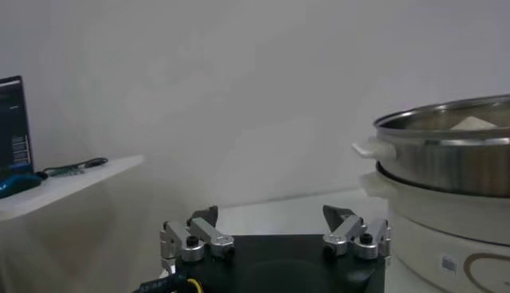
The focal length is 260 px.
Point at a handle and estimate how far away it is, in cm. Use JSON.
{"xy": [374, 149], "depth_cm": 37.1}
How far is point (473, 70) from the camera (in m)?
0.647
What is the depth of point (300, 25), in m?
0.672
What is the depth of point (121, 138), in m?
0.788
